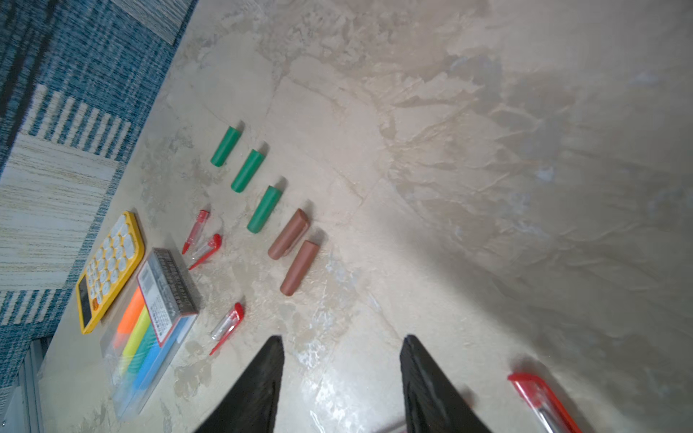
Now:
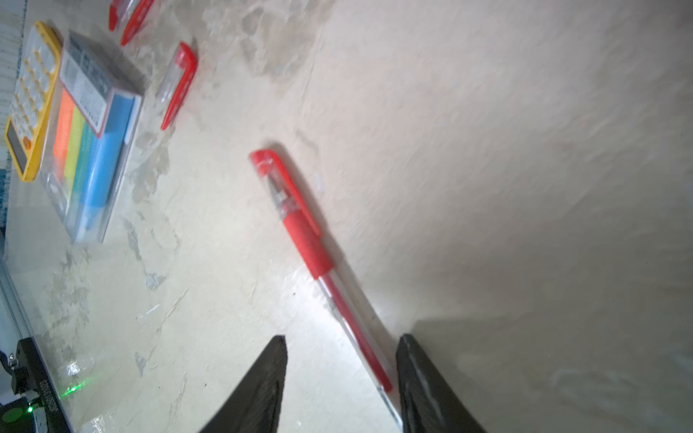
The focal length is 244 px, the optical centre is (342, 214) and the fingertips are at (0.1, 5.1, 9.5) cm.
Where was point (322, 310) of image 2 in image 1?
out of view
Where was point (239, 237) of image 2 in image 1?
out of view
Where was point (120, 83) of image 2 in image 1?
[184, 306]
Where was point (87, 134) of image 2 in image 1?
[150, 334]
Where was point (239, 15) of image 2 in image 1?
[278, 301]
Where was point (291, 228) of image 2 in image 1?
out of view
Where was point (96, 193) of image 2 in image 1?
[145, 380]
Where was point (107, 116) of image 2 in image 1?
[170, 333]
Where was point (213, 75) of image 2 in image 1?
[254, 331]
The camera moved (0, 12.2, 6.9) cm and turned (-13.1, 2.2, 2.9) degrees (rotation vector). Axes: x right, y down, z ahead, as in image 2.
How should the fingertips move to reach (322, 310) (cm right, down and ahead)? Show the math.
In image 1: out of view, so can't triangulate
Depth by eye ≈ 11.6 cm
Right of the camera ≈ -0.9 cm
Down from the camera ≈ 4.3 cm
From the fingertips = (right, down, depth) - fingertips = (-0.9, 4.3, 11.6) - (0.1, 5.1, 9.5) = (-1.0, -0.8, 2.1) cm
Between the fingers? no
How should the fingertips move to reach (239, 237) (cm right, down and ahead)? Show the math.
In image 1: out of view, so can't triangulate
Depth by eye ≈ 13.9 cm
Right of the camera = (x - centre x) · depth / focal length = (239 - 342) · 13.9 / 244 = -5.9 cm
Down from the camera = (y - centre y) · depth / focal length = (237 - 214) · 13.9 / 244 = 1.3 cm
From the fingertips = (right, down, depth) - fingertips = (-5.9, 1.3, 13.9) - (0.1, 5.1, 9.5) = (-6.0, -3.8, 4.4) cm
Between the fingers? no
